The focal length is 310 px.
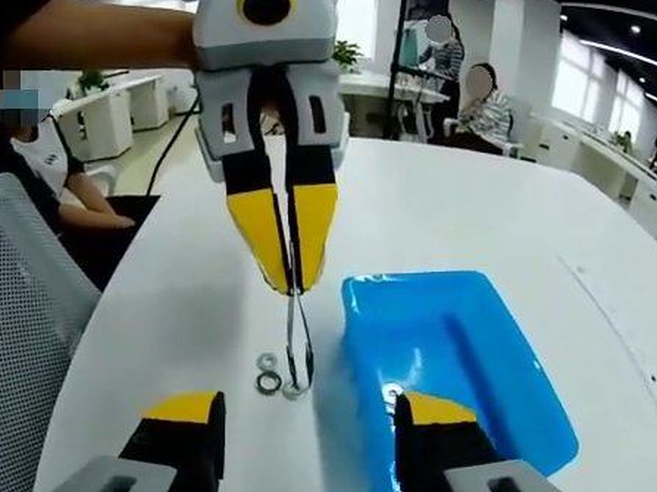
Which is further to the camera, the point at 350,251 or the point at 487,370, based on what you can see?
the point at 350,251

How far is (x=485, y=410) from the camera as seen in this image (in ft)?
0.606

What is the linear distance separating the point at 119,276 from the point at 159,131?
407.5cm

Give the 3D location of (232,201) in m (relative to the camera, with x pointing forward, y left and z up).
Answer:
(0.133, 0.043, 0.020)

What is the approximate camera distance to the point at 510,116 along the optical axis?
5.949 feet

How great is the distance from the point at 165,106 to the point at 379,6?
10.593ft

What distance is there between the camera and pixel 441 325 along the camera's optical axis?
9.87 inches

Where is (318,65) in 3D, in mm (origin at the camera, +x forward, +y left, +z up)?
(158, 5, 105)

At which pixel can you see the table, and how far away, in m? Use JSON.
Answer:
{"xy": [210, 272], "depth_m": 0.288}

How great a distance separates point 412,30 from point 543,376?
192.9 cm

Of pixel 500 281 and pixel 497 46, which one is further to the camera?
pixel 497 46

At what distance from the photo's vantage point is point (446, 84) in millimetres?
2025

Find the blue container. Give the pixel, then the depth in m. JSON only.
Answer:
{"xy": [457, 353], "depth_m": 0.229}

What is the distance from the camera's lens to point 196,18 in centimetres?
11.9

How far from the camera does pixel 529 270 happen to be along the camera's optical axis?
333 millimetres

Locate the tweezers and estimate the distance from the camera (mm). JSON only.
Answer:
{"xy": [300, 338], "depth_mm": 235}

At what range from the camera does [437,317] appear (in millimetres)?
251

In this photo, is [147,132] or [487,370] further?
[147,132]

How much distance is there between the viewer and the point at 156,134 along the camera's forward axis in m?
3.328

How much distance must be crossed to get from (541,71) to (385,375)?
4708 mm
